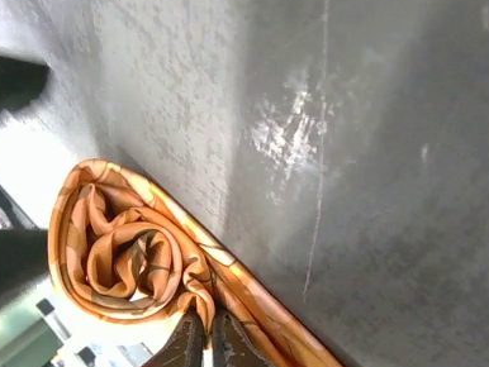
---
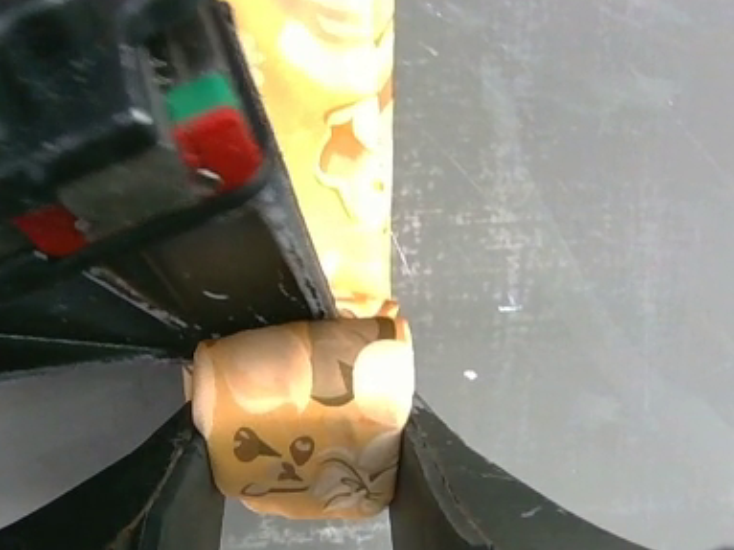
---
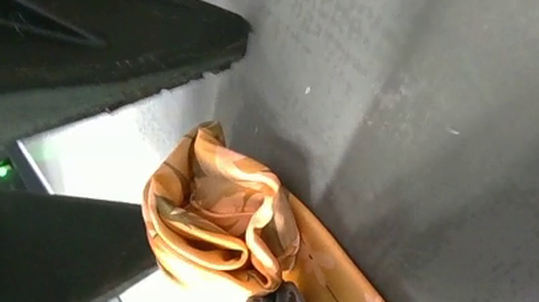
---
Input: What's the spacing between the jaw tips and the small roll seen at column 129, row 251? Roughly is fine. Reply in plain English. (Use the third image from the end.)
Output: The gap from the gripper tips to the small roll seen at column 129, row 251 is around 3 centimeters.
